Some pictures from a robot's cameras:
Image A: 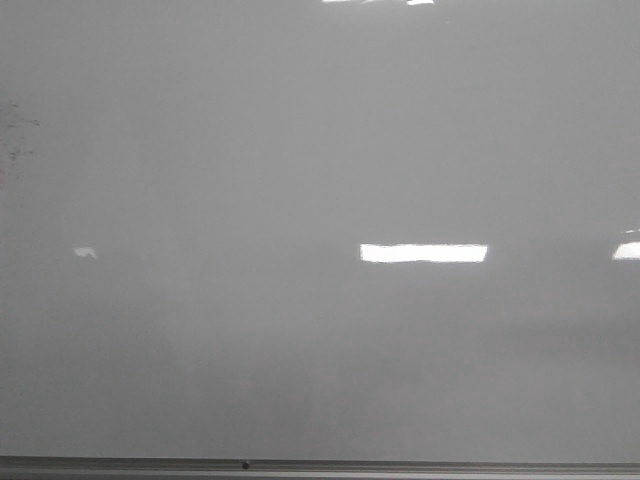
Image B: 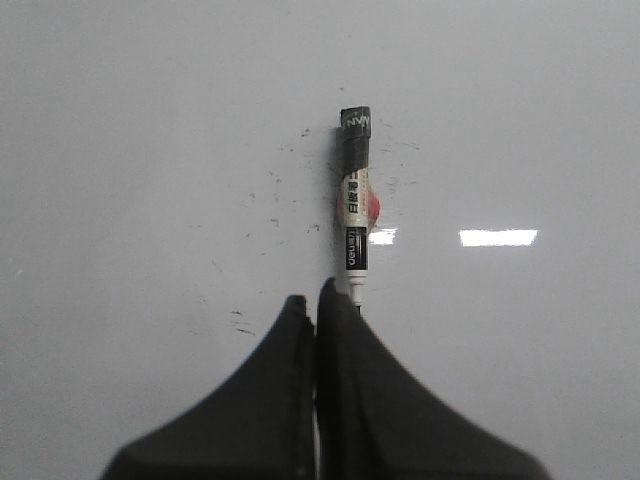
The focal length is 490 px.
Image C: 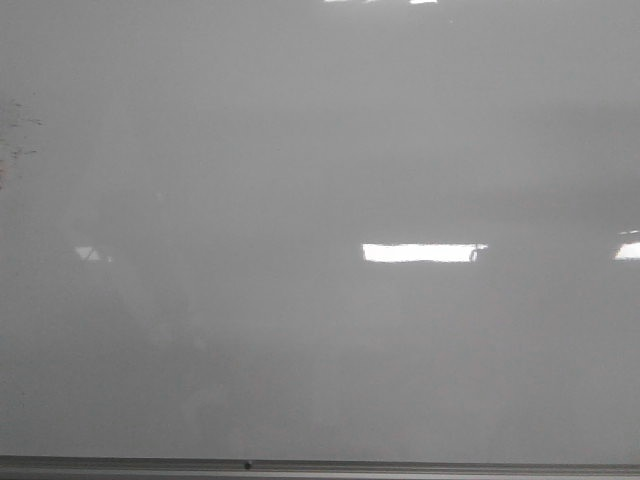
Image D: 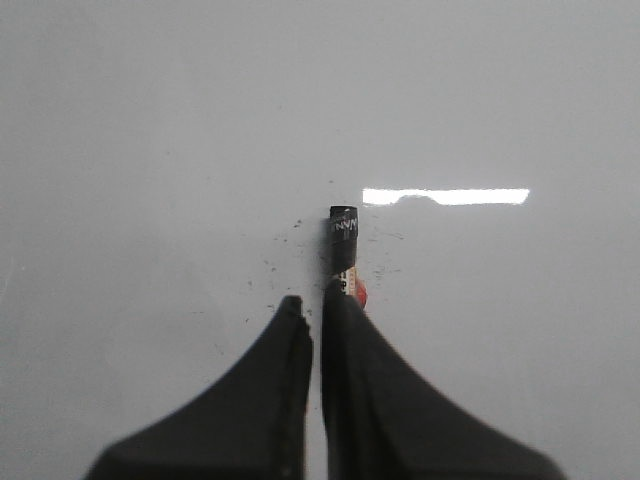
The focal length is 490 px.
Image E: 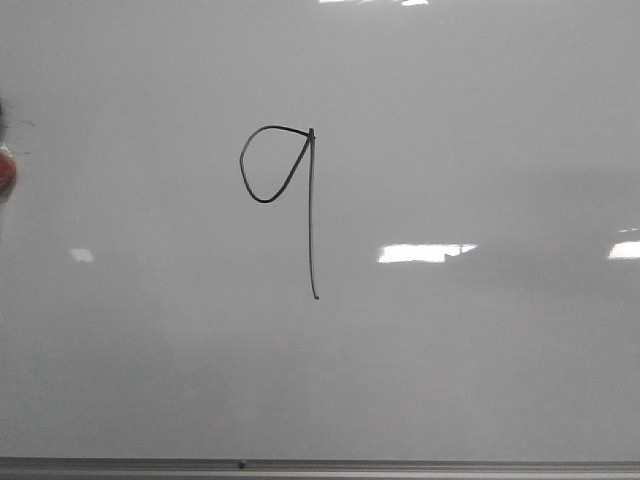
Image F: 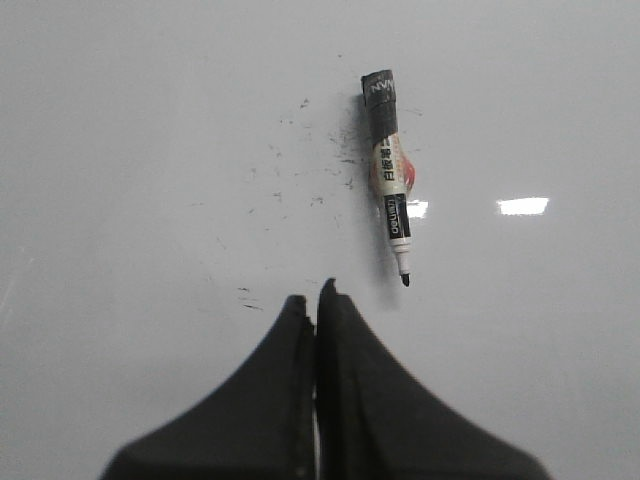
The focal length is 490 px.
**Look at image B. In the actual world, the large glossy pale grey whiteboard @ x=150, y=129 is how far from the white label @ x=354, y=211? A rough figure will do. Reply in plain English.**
~16 centimeters

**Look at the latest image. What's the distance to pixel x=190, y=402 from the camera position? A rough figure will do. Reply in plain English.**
Depth: 34 centimeters.

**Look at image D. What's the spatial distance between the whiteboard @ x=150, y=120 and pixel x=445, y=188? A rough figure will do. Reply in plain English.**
Straight line: 23 centimeters.

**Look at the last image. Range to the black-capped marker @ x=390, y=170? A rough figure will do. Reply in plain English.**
Estimated at 31 centimeters.

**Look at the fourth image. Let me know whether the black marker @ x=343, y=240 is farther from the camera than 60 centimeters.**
no

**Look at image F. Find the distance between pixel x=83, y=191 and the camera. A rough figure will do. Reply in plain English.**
35 centimeters.

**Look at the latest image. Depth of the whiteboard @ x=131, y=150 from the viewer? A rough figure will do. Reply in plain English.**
Around 35 centimeters.

